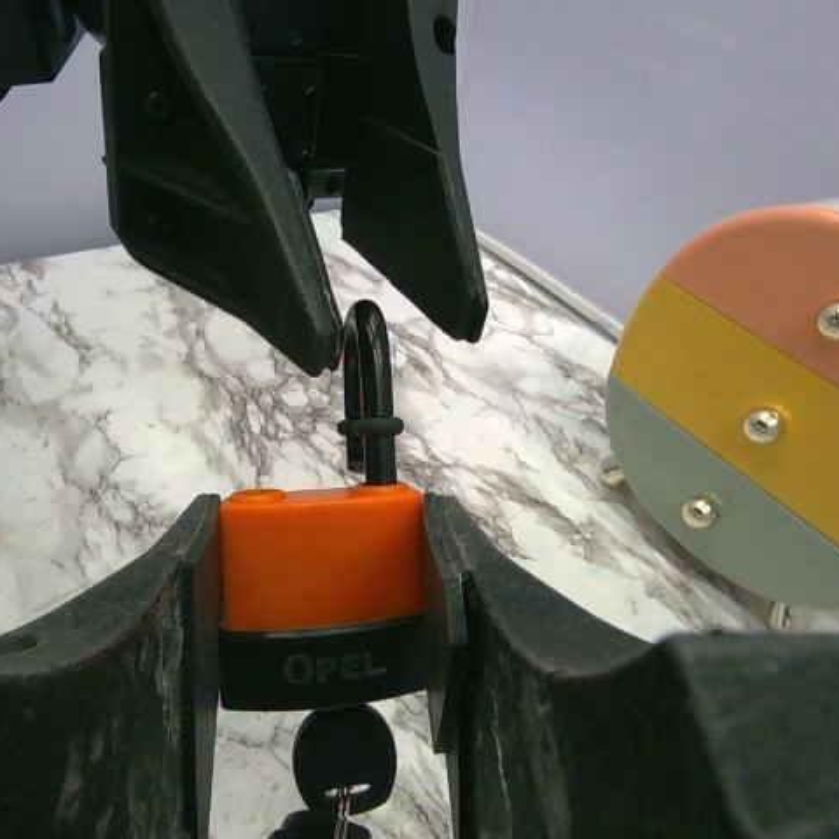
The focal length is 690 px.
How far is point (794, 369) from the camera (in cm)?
38.6
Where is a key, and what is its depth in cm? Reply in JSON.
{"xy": [338, 764], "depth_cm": 13.6}
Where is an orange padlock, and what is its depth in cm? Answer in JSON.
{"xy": [322, 560], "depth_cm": 13.5}
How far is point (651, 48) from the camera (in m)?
0.63
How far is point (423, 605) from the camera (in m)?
0.14
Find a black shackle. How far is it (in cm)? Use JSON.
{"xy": [369, 385], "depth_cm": 15.2}
